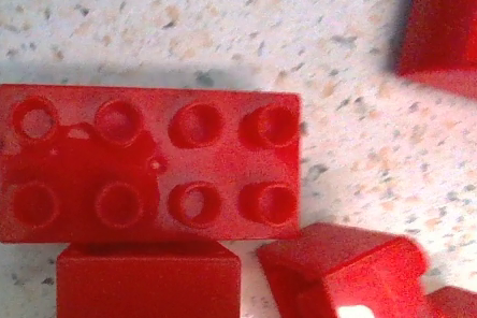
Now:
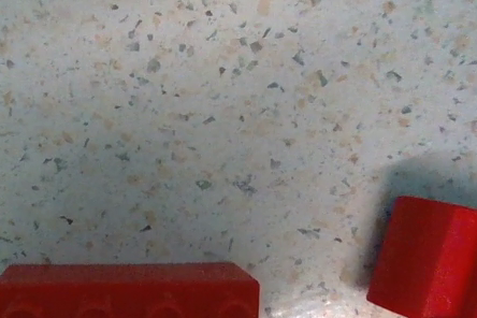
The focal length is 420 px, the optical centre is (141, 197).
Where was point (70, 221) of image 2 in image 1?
[85, 12]
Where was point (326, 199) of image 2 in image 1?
[360, 5]
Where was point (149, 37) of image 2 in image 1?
out of view
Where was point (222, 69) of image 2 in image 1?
out of view
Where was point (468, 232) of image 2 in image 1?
out of view
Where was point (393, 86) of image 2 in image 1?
out of view
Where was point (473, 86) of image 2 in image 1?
out of view
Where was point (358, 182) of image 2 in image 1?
out of view
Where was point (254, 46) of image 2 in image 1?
out of view
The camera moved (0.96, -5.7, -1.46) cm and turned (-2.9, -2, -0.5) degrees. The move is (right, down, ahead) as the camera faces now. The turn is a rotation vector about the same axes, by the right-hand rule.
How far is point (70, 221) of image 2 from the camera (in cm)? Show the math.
In image 1: (85, 12)
Lens distortion: small
With the camera's turn undone = (85, 12) rotated by (2.9, 2, 0.5) degrees = (100, -14)
Shift in y = -14 - 221 = -235 px
Pixels from centre = -14 - 197 = -211 px
Depth = (focal length * move down - pixels from centre * move ahead) / shift = (420 * (-5.7) - (-211) * (-1.46)) / (-235) = (-2394 - 308.06) / (-235) = -2702.06 / (-235) = 11.5 cm
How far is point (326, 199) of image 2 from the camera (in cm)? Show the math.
In image 1: (360, 5)
Lens distortion: small
With the camera's turn undone = (360, 5) rotated by (2.9, 2, 0.5) degrees = (387, -23)
Shift in y = -23 - 199 = -222 px
Pixels from centre = -23 - 197 = -220 px
Depth = (focal length * move down - pixels from centre * move ahead) / shift = (420 * (-5.7) - (-220) * (-1.46)) / (-222) = (-2394 - 321.2) / (-222) = -2715.2 / (-222) = 12.2 cm
